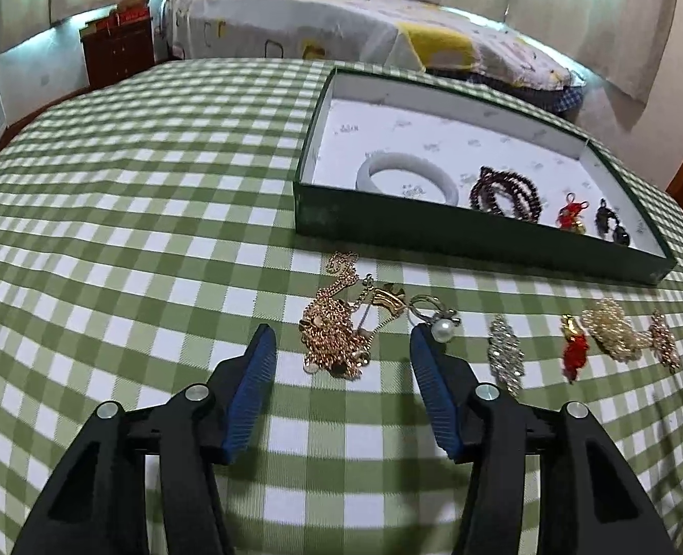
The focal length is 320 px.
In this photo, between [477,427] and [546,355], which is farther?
[546,355]

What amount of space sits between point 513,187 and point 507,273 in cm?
8.8

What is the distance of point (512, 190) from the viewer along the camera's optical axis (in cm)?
21.8

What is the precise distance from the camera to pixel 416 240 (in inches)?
6.56

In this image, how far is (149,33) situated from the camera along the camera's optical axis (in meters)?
1.183

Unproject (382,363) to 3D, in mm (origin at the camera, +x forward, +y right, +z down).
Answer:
(133, 17, 37)

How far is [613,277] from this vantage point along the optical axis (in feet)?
0.596

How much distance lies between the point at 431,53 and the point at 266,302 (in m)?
0.565

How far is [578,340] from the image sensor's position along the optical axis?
0.135m

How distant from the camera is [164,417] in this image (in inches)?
2.59

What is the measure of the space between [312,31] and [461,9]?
146.9cm

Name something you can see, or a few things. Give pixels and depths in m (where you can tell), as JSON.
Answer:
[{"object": "red charm", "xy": [570, 217], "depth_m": 0.205}, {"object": "crystal brooch", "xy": [506, 356], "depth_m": 0.135}, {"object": "dark red bead bracelet", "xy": [506, 191]}, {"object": "white bangle", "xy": [408, 175]}, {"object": "green box", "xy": [447, 235], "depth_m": 0.161}, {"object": "pearl ring", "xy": [439, 325]}]

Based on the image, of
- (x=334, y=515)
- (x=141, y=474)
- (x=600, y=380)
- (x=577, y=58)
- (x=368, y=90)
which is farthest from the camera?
(x=577, y=58)

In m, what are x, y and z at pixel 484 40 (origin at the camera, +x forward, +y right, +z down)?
(0.667, 0.424, -0.686)

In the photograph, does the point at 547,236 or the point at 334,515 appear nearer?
the point at 334,515

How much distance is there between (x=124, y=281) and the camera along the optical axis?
13.8cm

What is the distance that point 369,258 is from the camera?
0.167m

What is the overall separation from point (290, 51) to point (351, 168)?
24.64 inches
